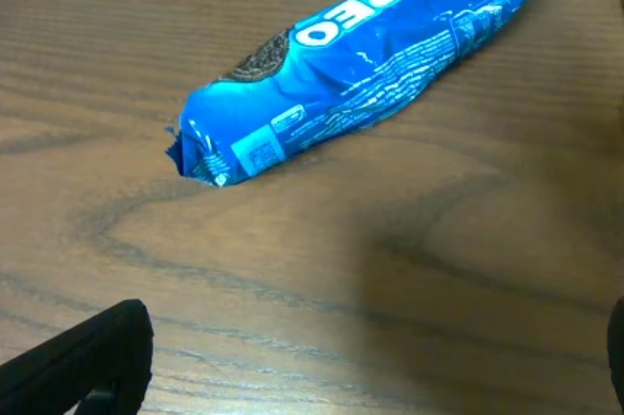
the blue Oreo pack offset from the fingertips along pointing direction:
12 centimetres.
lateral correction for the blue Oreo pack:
Left.
